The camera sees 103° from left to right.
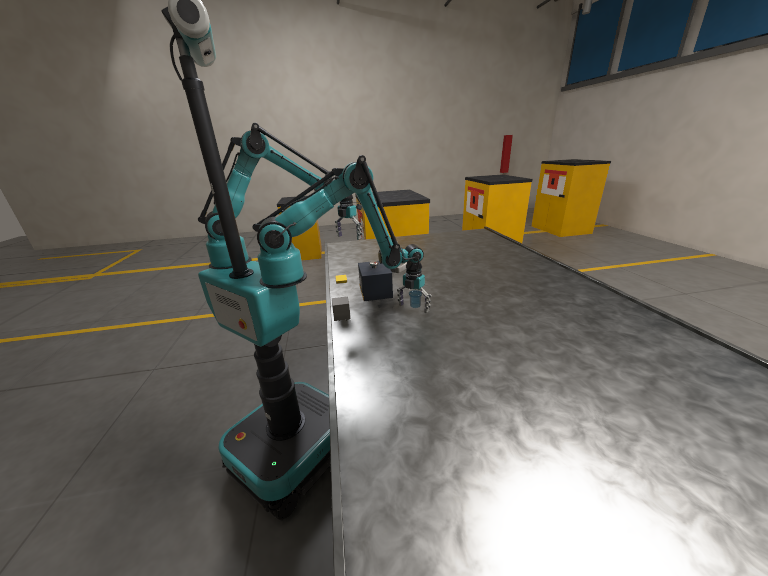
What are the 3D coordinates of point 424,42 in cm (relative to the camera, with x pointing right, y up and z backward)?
(74.1, 449.2, -557.9)

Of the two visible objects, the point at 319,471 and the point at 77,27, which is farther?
the point at 77,27

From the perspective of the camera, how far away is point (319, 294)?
350.6cm

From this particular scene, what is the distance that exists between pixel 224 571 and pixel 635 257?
5.208m

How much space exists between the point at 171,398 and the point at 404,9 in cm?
673.9

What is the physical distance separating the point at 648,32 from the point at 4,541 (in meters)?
8.074

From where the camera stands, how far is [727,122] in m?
3.799

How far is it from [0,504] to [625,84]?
8101 millimetres

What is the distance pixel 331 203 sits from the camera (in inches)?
42.41

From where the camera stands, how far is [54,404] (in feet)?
6.908

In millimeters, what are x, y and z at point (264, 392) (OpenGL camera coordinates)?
(-551, -482, -1405)

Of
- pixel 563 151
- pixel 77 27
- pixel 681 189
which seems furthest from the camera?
pixel 563 151

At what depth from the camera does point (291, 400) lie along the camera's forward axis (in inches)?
57.51

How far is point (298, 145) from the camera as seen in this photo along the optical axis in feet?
19.322

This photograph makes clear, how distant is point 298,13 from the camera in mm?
5094

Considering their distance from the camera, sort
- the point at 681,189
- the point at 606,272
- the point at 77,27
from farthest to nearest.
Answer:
the point at 77,27, the point at 681,189, the point at 606,272

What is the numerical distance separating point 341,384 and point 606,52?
7188 millimetres

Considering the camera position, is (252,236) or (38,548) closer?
(38,548)

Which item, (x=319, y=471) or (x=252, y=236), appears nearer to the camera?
(x=319, y=471)

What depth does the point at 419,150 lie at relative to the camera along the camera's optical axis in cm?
633.0

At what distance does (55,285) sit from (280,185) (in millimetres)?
3697

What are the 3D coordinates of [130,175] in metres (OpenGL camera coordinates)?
(-4.650, 2.064, -5.594)

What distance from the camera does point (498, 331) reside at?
1.163 metres
